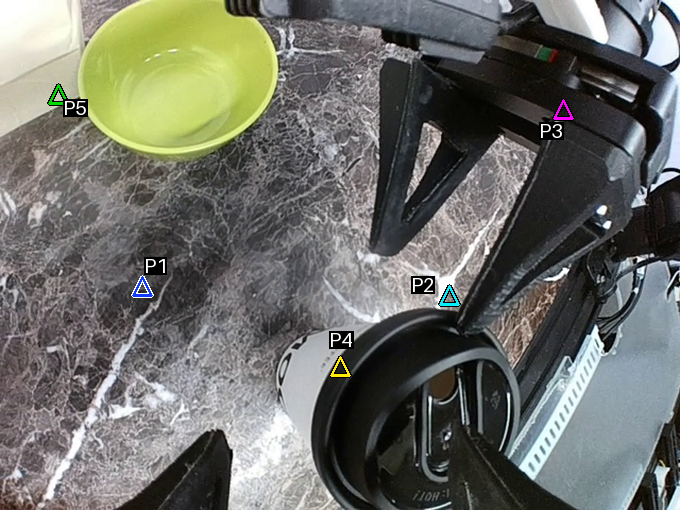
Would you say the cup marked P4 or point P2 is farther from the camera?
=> Point P2
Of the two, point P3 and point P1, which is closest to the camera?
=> Point P3
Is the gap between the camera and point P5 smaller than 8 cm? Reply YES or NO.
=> NO
